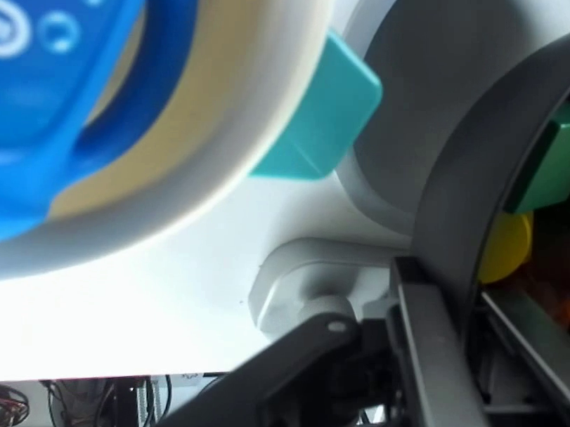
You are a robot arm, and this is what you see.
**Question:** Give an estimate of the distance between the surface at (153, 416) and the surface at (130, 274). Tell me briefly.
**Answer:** Approximately 58 inches.

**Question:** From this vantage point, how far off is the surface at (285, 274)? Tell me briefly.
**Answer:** Around 9 inches.

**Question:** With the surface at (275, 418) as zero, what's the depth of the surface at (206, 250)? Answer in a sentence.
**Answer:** The surface at (206, 250) sits 5 inches further back.

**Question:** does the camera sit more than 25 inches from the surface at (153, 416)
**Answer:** yes

